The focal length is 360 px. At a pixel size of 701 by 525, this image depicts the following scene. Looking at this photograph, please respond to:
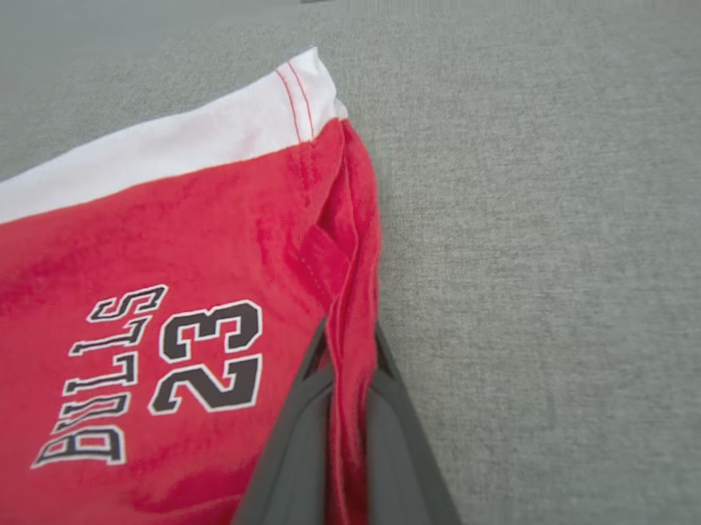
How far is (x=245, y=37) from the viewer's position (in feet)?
0.691

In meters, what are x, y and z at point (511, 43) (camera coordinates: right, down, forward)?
(0.073, -0.099, 0.170)

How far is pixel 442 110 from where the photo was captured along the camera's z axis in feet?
0.502

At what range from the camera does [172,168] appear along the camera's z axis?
15.2cm

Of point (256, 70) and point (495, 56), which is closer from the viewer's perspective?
point (495, 56)

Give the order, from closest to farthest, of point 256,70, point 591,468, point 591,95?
point 591,468
point 591,95
point 256,70

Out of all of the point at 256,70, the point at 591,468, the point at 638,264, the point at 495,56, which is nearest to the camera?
the point at 591,468

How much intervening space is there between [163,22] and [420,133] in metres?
0.206

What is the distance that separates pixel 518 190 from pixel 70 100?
0.819 feet

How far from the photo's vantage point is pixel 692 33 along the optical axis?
0.516 feet

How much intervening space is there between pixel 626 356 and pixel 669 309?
0.020 m

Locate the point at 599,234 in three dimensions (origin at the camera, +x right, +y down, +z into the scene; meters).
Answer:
(0.079, -0.009, 0.115)

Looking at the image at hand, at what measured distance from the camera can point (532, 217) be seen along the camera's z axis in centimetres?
12.2

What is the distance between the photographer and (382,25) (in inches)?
7.66

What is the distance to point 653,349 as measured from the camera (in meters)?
0.097

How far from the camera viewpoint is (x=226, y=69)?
0.196 metres

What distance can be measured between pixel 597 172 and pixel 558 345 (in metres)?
0.066

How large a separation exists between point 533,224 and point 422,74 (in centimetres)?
8.9

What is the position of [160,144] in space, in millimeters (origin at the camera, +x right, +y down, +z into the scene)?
(-85, -53, 163)

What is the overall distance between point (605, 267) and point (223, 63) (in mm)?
204

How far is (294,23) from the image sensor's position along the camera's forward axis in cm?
21.1

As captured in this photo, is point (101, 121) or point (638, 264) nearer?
point (638, 264)

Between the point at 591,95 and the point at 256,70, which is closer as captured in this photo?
the point at 591,95
